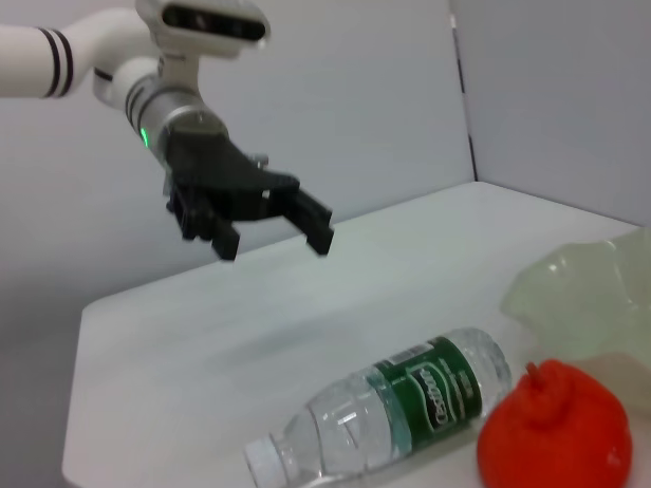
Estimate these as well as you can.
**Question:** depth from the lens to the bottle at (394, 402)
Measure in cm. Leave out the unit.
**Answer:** 39.4

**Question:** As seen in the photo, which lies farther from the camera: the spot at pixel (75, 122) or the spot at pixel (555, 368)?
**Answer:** spot at pixel (75, 122)

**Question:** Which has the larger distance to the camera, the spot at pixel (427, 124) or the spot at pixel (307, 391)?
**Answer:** spot at pixel (427, 124)

